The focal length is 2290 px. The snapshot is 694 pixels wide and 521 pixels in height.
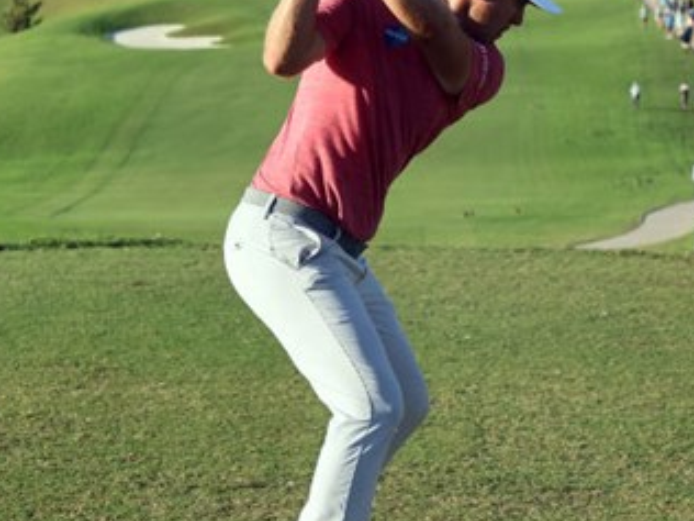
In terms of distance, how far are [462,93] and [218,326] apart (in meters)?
8.69

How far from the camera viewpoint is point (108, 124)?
7722 cm

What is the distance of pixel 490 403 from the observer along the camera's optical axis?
14.3 m

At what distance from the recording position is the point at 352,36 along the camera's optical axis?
8.68m

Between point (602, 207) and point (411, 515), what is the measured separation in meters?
49.5

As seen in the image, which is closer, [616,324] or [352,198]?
[352,198]

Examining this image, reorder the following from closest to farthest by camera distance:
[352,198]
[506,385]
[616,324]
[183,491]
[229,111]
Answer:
[352,198] < [183,491] < [506,385] < [616,324] < [229,111]

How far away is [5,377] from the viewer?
49.2 ft

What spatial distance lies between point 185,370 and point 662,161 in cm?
5496

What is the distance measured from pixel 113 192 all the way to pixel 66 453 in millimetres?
52804

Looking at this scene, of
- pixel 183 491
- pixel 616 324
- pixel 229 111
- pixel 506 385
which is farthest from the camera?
pixel 229 111

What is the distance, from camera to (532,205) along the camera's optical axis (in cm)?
6004

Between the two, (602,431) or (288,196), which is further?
(602,431)

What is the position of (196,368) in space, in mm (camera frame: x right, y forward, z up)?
(-1012, 15528, -722)

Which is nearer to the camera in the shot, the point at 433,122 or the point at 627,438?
the point at 433,122

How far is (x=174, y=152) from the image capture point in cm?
7222

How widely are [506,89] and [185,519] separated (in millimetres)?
67608

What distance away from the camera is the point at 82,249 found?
23.8 meters

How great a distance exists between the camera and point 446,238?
5272 centimetres

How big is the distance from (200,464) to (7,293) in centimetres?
742

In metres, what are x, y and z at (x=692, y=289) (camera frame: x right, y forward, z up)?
(3.06, 20.23, -0.25)

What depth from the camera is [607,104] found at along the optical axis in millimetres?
77555

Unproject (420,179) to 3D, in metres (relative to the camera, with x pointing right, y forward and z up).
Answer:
(2.15, 66.89, 2.38)
